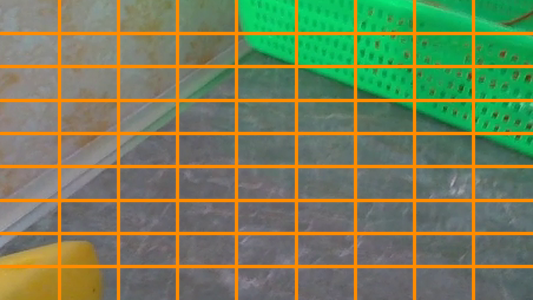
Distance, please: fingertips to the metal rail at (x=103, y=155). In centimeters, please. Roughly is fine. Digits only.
24
